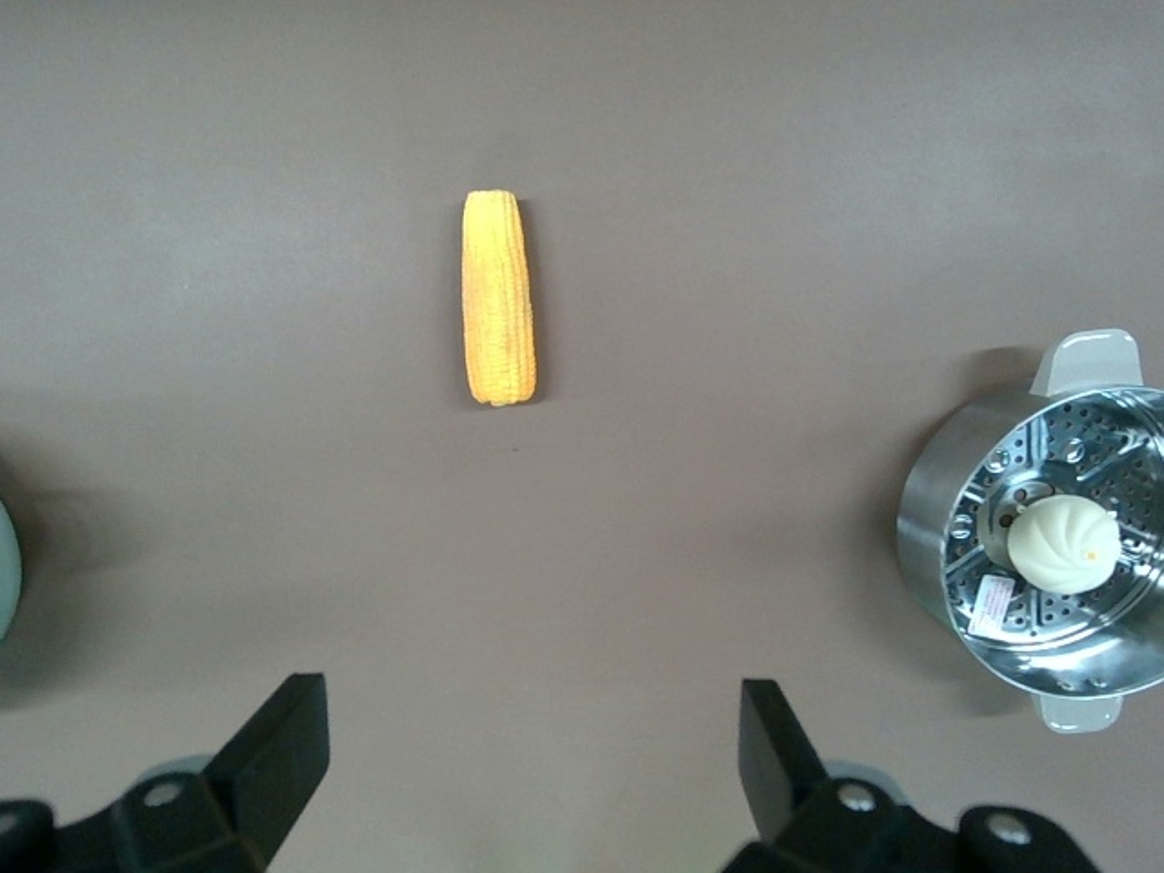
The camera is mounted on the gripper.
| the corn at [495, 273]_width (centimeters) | 4.8 |
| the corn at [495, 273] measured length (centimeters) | 15.2 |
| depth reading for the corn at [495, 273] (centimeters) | 49.8 |
